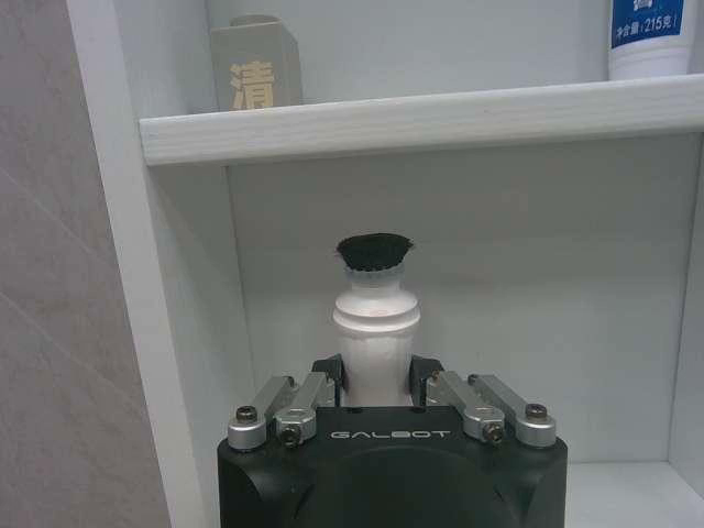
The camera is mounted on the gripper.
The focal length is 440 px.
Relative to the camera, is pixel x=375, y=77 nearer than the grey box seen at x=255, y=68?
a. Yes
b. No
b. No
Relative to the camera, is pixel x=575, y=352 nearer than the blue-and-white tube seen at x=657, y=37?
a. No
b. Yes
a. No
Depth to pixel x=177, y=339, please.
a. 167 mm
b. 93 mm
a. 167 mm
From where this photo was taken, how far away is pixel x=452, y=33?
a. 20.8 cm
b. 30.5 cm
a. 20.8 cm
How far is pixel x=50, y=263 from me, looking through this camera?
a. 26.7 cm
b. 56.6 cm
a. 26.7 cm
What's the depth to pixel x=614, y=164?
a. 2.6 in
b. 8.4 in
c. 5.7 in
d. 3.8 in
b. 8.4 in
